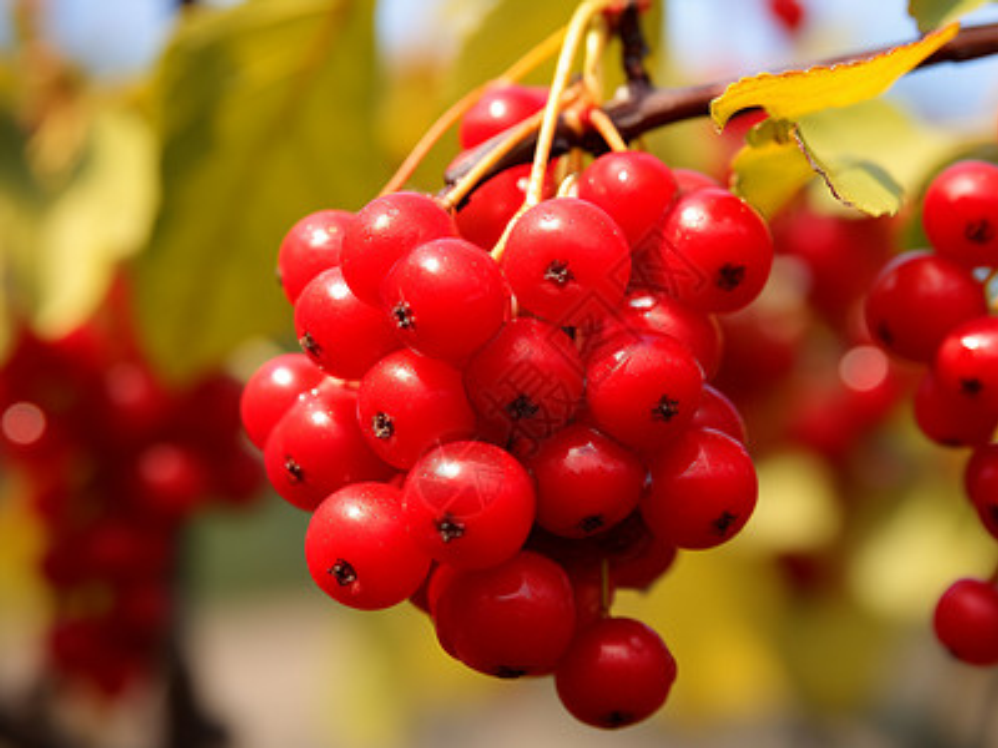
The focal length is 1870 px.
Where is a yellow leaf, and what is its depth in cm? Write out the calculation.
Position in the image: (827, 83)
Edges: (712, 113), (956, 33)
Size in the image = sqrt((956 - 712)^2 + (113 - 33)^2) = 257 px
True size: about 1.9 cm
Depth = focal length * true size / size in the image = 1870 * 1.9 / 257 = 13.8 cm
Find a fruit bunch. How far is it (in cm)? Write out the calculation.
Position in the image: (517, 405)
Edges: (497, 674), (537, 91)
Size in the image = sqrt((537 - 497)^2 + (674 - 91)^2) = 584 px
True size: about 4.1 cm
Depth = focal length * true size / size in the image = 1870 * 4.1 / 584 = 13.1 cm
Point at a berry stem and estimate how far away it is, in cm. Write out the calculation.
Position in the image: (465, 105)
Edges: (380, 193), (562, 31)
Size in the image = sqrt((562 - 380)^2 + (193 - 31)^2) = 244 px
True size: about 2.1 cm
Depth = focal length * true size / size in the image = 1870 * 2.1 / 244 = 16.1 cm
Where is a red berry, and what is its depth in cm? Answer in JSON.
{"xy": [363, 547], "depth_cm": 12.9}
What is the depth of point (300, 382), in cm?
14.3
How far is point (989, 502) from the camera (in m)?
0.147
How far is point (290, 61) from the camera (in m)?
0.206
